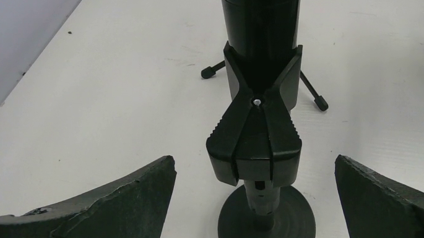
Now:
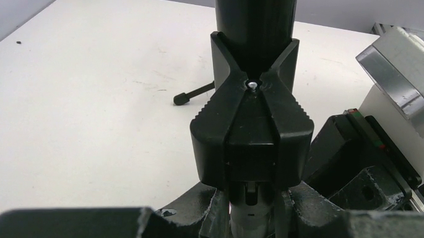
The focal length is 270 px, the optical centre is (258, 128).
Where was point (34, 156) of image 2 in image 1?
[93, 133]
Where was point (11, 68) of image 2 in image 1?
[67, 58]
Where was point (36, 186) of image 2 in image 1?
[97, 158]
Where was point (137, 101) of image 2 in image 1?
[169, 77]
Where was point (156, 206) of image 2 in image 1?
[191, 173]
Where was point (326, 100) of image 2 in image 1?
[353, 60]
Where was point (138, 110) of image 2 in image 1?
[171, 87]
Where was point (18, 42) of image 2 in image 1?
[69, 33]
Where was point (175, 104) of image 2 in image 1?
[203, 77]
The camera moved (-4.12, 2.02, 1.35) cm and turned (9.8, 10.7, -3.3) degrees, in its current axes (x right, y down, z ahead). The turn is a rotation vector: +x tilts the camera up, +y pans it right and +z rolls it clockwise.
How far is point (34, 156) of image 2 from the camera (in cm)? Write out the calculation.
Match in image 1: (93, 133)
Lens distortion: small
With the camera's turn undone = (93, 133) rotated by (-9.8, -10.7, 3.3) degrees = (9, 171)
Disparity in x = 9 - 34 = -25 px
Pixels from centre = 9 - 258 = -249 px
Depth = (focal length × move right - pixels from centre × move ahead) / disparity = (270 × (-4.12) - (-249) × 1.35) / (-25) = (-1112.4 - (-336.15)) / (-25) = -776.25 / (-25) = 31.1 cm
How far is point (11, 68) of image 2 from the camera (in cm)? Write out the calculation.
Match in image 1: (67, 58)
Lens distortion: too large to triangulate
Estimated depth ≈ 40.3 cm
